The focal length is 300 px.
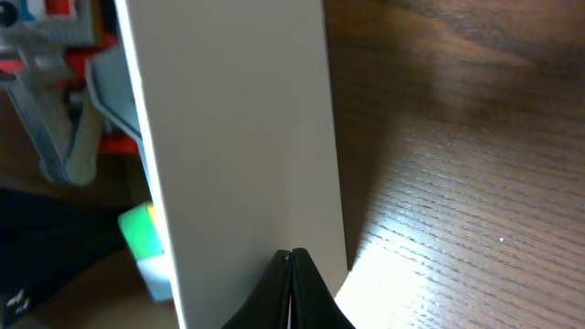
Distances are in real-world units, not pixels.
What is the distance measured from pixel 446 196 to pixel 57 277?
0.574 ft

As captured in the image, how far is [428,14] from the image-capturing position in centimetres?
12.0

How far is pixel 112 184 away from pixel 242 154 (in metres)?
0.196

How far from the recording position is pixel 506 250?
0.403 feet

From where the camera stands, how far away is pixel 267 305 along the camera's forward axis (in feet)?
0.205

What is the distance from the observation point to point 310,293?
0.066 metres

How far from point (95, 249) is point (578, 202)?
0.679 feet

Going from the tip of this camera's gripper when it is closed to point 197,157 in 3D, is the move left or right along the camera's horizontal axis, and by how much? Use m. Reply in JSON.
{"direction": "left", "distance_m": 0.023}

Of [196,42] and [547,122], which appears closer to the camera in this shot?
[196,42]

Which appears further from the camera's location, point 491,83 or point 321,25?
point 321,25

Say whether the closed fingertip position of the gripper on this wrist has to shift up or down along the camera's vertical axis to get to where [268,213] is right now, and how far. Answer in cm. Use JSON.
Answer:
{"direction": "up", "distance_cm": 1.8}

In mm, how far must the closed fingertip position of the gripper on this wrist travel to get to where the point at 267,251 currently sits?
9

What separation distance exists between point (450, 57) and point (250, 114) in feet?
0.286

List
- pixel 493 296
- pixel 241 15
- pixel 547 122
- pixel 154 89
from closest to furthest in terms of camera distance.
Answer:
pixel 154 89, pixel 241 15, pixel 547 122, pixel 493 296

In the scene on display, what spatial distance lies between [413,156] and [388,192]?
0.068 feet

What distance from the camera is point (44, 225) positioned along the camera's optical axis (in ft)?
0.421

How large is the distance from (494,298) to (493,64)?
0.099 m

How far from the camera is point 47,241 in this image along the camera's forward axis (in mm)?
127

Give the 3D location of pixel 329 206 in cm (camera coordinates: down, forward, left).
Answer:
(2.1, 13.9, -1.9)

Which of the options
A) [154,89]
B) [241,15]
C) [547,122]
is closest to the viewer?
[154,89]

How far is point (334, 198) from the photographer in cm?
14.4

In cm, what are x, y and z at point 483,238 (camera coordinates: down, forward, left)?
(3.2, 12.6, -8.3)

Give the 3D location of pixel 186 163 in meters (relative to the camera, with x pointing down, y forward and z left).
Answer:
(0.000, 0.072, 0.025)

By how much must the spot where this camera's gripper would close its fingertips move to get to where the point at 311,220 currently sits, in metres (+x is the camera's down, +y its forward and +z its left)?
(-0.011, 0.028, -0.009)

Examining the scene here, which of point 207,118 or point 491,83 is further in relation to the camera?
point 491,83

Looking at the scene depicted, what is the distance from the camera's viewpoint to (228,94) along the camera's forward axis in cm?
8.2

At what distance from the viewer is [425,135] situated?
130mm
